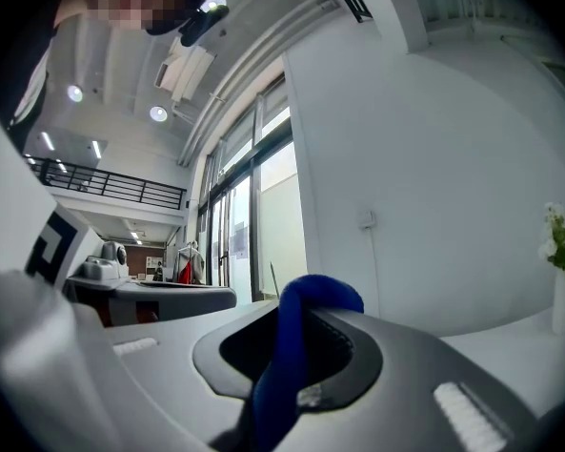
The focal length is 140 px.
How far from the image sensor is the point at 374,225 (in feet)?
1.98

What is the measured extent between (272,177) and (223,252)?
53.74 inches

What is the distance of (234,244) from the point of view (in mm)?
2013

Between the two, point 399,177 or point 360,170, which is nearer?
point 399,177

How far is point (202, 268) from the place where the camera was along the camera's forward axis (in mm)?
2666

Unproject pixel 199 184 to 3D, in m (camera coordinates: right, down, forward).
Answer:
(-2.337, -1.172, 3.756)

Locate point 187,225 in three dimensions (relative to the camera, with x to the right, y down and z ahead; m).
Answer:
(-2.424, -0.026, 3.362)

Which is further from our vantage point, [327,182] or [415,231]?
[327,182]

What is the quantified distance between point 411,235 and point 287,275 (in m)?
1.05

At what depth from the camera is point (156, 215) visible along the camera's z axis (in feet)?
12.01

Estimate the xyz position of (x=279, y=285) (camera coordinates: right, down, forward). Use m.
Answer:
(-0.032, 0.584, 1.358)

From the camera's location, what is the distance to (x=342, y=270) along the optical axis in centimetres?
68.2

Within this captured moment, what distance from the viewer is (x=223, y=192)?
2530mm

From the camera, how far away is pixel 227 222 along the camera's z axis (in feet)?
7.38

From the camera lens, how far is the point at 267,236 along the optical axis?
1585mm

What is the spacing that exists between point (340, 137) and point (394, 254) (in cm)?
72.9

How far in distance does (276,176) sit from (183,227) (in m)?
3.61

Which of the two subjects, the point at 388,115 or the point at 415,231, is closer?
the point at 415,231

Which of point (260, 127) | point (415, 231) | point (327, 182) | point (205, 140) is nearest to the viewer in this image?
point (415, 231)

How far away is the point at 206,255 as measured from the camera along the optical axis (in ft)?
8.83

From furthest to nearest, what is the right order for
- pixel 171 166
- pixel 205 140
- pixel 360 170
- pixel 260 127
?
pixel 171 166 > pixel 205 140 > pixel 260 127 > pixel 360 170

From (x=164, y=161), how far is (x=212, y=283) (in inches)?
173.92

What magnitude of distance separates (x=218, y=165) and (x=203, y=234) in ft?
5.40
